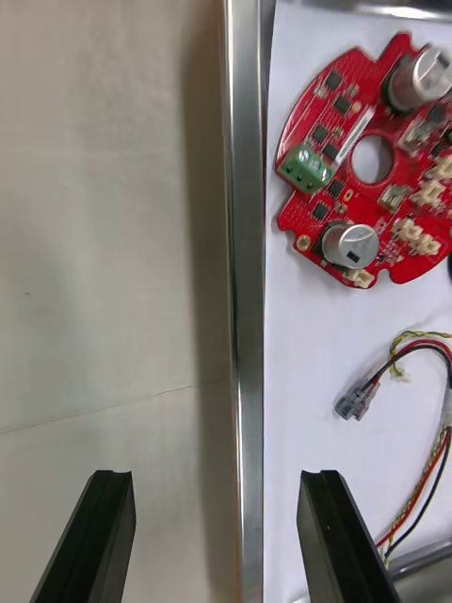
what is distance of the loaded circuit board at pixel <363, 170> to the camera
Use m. 0.154 meters
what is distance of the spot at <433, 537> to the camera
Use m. 0.264 meters
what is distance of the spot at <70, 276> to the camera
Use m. 0.128 meters
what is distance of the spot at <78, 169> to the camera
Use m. 0.119 meters
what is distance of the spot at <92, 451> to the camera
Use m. 0.151 meters
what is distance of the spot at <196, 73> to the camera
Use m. 0.122 meters
